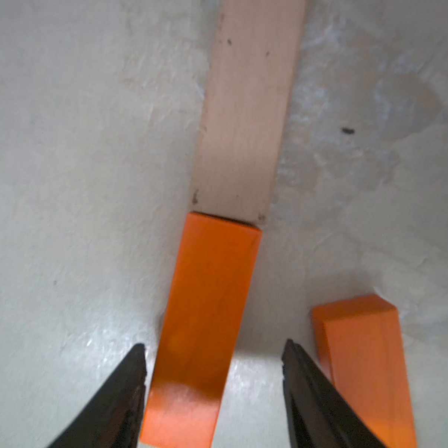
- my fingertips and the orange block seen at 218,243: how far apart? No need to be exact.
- 4 centimetres
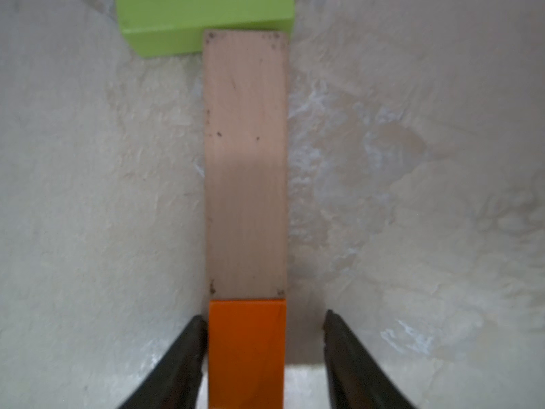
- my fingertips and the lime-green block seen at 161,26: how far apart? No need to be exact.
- 11 centimetres
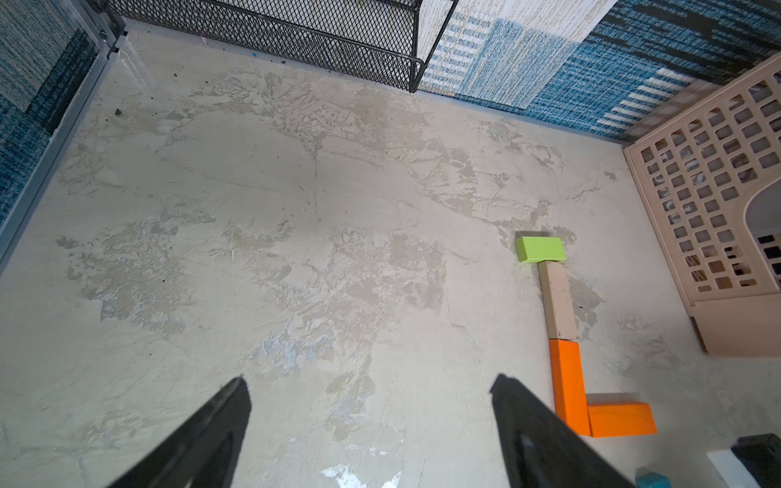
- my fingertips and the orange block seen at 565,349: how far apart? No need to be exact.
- 32 centimetres
